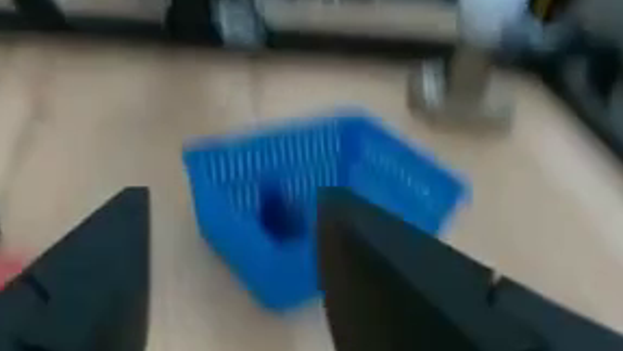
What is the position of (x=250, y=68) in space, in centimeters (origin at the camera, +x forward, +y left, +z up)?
(69.9, 6.2, 10.7)

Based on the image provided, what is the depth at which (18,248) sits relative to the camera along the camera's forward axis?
42.2 centimetres

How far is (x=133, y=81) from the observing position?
0.638m

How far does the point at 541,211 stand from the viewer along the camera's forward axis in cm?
56.5

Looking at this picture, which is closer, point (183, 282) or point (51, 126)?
point (183, 282)

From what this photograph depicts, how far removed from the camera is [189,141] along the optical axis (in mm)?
565

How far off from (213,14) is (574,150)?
13.73 inches

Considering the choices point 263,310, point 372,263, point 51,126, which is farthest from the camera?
point 51,126

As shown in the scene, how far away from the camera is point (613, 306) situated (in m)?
0.484

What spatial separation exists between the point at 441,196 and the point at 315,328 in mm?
123

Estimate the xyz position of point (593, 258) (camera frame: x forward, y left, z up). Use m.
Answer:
(0.523, -0.181, -0.053)

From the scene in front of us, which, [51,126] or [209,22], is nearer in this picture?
[51,126]

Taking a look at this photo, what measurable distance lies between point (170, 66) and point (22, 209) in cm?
26.5

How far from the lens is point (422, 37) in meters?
0.768

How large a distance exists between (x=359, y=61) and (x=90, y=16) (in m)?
0.285

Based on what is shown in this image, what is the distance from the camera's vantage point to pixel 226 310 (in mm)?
415

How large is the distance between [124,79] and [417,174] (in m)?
0.297

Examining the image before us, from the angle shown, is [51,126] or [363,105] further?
[363,105]

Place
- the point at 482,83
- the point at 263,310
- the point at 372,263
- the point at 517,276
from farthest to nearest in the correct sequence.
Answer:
the point at 482,83 > the point at 517,276 > the point at 263,310 > the point at 372,263

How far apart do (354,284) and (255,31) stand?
25.62 inches

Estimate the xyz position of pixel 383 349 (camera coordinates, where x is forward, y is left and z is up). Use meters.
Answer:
(0.085, -0.007, -0.019)

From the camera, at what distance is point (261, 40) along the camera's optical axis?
0.719m

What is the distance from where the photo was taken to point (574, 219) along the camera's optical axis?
0.560m
